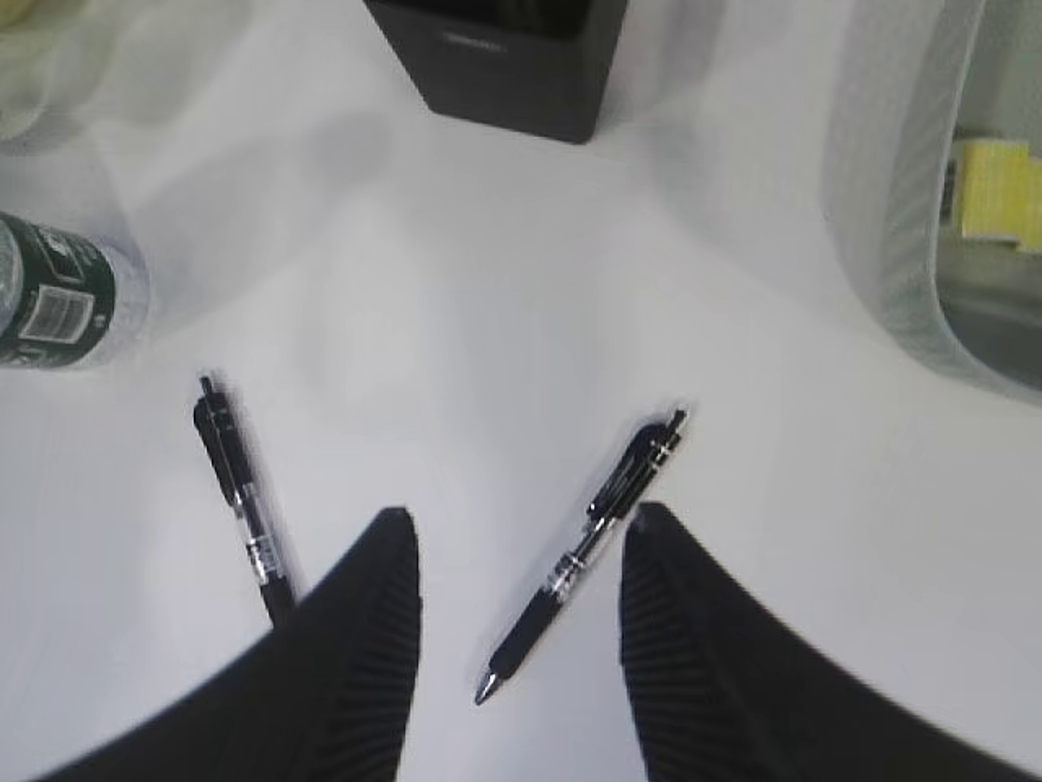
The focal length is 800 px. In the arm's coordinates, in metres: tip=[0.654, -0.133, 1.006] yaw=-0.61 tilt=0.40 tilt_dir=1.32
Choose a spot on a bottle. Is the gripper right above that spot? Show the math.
Bottle: pixel (57, 294)
Where the gripper would land: (583, 394)
Offset right in the image ≈ -0.194 m
Offset up in the image ≈ 0.042 m
Image right, in the arm's axes = (cos(yaw), sin(yaw)) = (cos(-0.61), sin(-0.61)) = (0.820, -0.573)
Image up, in the arm's axes = (-sin(yaw), cos(yaw)) = (0.573, 0.820)
Move = offset right · image right + offset up · image up = -0.194 · (0.820, -0.573) + 0.042 · (0.573, 0.820) = (-0.135, 0.146) m
Target = tip + move = (0.654, -0.133) + (-0.135, 0.146) = (0.519, 0.013) m
Length of the move = √((-0.135)² + 0.146²) = 0.199 m
Lined up (within 0.02 m)? 0.199 ≥ 0.02, so no
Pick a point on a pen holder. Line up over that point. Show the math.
Pen holder: pixel (507, 67)
Where the gripper would land: (583, 394)
Offset right in the image ≈ -0.023 m
Offset up in the image ≈ 0.118 m
Image right, in the arm's axes = (cos(yaw), sin(yaw)) = (cos(-0.61), sin(-0.61)) = (0.820, -0.573)
Image up, in the arm's axes = (-sin(yaw), cos(yaw)) = (0.573, 0.820)
Move = offset right · image right + offset up · image up = -0.023 · (0.820, -0.573) + 0.118 · (0.573, 0.820) = (0.049, 0.110) m
Target = tip + move = (0.654, -0.133) + (0.049, 0.110) = (0.703, -0.023) m
Length of the move = √(0.049² + 0.110²) = 0.120 m
Already lined up (within 0.02 m)? 0.120 ≥ 0.02, so no
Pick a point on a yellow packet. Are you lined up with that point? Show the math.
Yellow packet: pixel (993, 186)
Where the gripper would land: (583, 394)
Offset right in the image ≈ 0.152 m
Offset up in the image ≈ 0.079 m
Image right, in the arm's axes = (cos(yaw), sin(yaw)) = (cos(-0.61), sin(-0.61)) = (0.820, -0.573)
Image up, in the arm's axes = (-sin(yaw), cos(yaw)) = (0.573, 0.820)
Move = offset right · image right + offset up · image up = 0.152 · (0.820, -0.573) + 0.079 · (0.573, 0.820) = (0.170, -0.022) m
Target = tip + move = (0.654, -0.133) + (0.170, -0.022) = (0.824, -0.155) m
Length of the move = √(0.170² + (-0.022)²) = 0.171 m
Lined up (within 0.02 m)? 0.171 ≥ 0.02, so no
